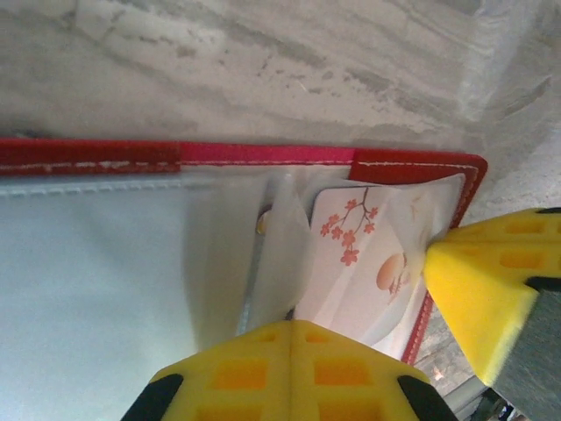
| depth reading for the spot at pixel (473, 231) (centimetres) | 11.3 |
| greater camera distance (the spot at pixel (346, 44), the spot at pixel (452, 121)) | spot at pixel (452, 121) |
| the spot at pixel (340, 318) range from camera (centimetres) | 10.9 |
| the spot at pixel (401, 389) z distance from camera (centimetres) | 5.8 |
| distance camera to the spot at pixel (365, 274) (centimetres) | 10.6 |
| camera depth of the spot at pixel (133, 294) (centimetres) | 7.0 |
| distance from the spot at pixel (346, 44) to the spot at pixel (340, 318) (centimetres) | 7.9 |
